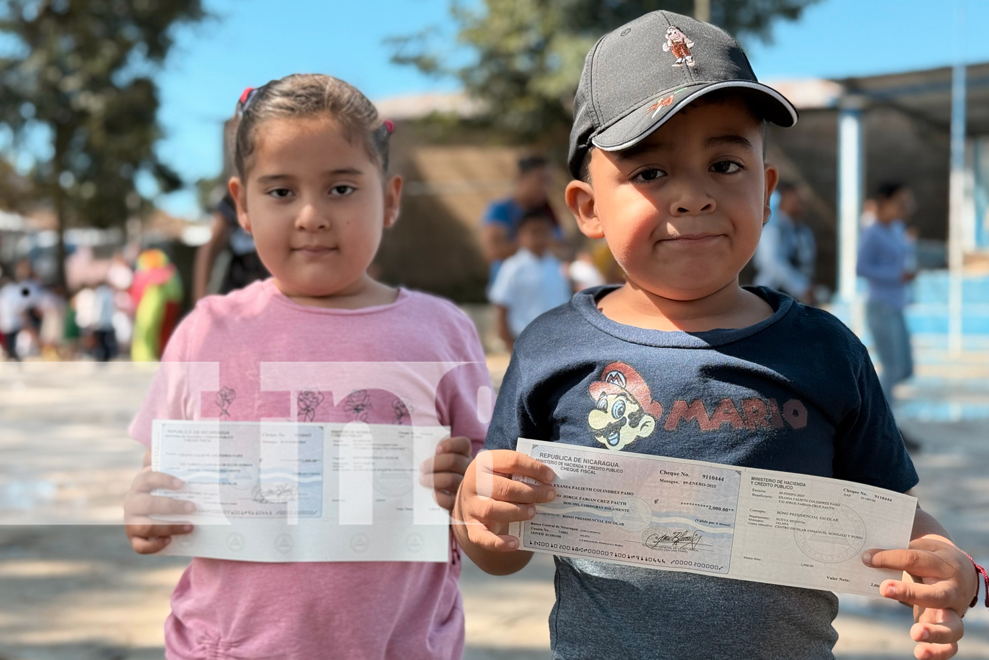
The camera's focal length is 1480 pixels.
Input: Before I go further, how long is the check stub at column 714, row 519?
Output: Roughly 29.0 centimeters
